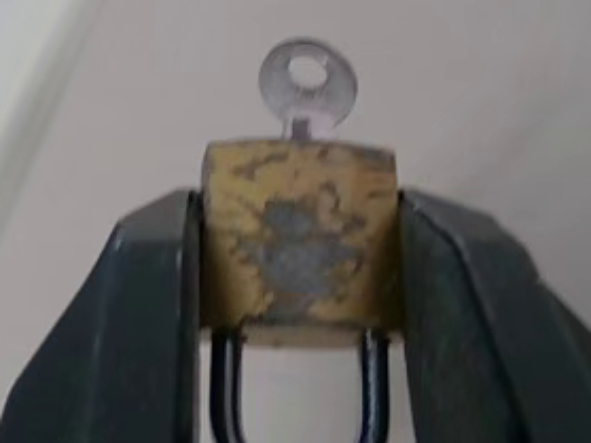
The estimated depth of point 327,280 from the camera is 8.9 centimetres.
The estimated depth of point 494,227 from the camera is 8.6 centimetres.
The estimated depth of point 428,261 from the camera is 8.5 centimetres.
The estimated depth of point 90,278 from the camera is 7.6 centimetres.
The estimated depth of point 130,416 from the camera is 6.2 centimetres.
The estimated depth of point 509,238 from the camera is 8.3 centimetres.
